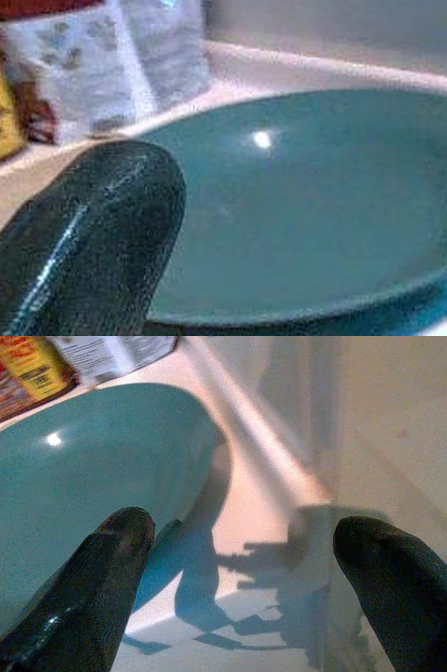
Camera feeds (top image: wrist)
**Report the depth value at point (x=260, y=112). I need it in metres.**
0.425 m

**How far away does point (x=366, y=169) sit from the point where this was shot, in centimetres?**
36.8 cm

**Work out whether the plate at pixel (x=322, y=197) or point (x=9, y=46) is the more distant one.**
point (x=9, y=46)

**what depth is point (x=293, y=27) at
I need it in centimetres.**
49.8 cm

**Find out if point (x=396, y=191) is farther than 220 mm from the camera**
yes

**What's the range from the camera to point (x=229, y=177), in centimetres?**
39.5 cm

